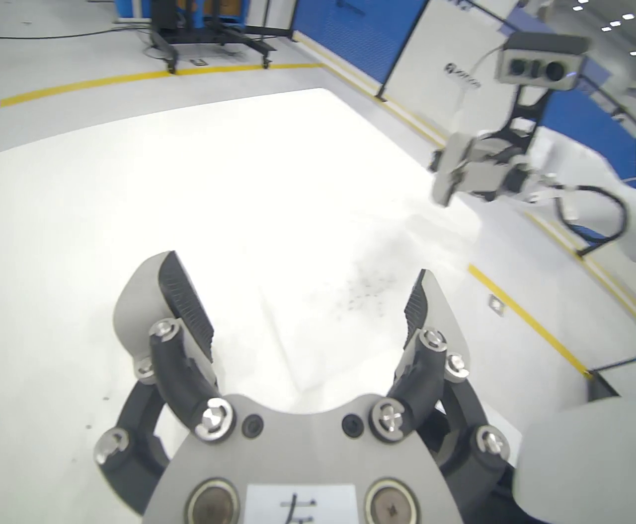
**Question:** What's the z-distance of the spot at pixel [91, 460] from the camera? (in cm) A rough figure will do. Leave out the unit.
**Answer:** 17

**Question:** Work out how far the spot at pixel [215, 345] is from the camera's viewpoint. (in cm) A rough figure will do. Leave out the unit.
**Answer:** 25

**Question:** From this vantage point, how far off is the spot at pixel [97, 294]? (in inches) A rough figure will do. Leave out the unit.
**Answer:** 9

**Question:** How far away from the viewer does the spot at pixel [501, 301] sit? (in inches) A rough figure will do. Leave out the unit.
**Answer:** 65

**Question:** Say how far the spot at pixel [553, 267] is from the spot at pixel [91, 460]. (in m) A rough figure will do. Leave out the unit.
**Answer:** 3.26

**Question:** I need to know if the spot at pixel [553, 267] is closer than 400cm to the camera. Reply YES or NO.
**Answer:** YES

